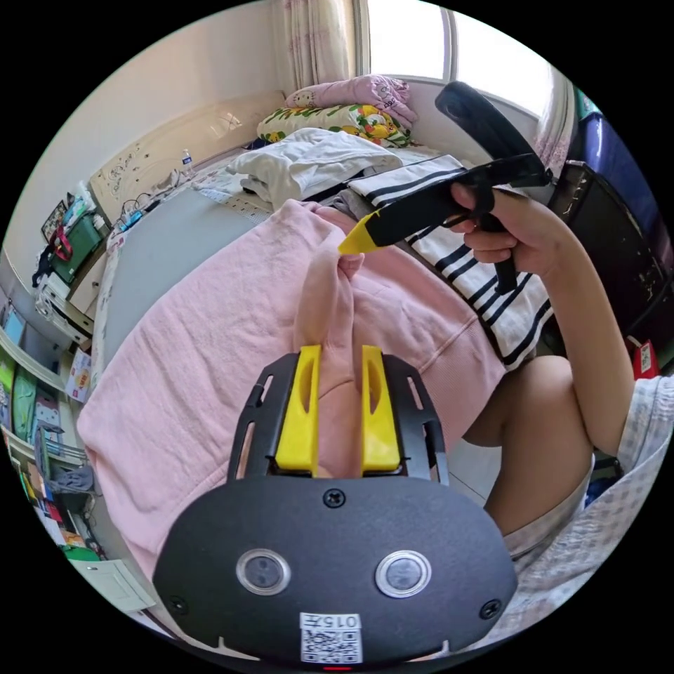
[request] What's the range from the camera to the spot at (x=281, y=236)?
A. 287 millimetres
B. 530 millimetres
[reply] A
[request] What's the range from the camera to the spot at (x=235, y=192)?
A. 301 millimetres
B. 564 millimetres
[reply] B
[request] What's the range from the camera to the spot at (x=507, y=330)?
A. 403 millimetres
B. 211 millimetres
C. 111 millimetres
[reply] B
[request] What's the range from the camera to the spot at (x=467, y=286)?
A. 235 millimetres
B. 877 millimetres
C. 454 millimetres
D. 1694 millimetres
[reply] A
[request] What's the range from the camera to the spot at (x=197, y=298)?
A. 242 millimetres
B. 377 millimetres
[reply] A
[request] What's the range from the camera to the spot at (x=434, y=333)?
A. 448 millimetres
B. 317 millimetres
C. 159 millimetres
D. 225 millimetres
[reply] D
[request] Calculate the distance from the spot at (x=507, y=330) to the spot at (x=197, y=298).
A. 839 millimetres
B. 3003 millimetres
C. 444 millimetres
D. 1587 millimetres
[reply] C
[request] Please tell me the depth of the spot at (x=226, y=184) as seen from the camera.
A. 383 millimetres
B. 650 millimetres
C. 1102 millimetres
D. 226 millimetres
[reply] B
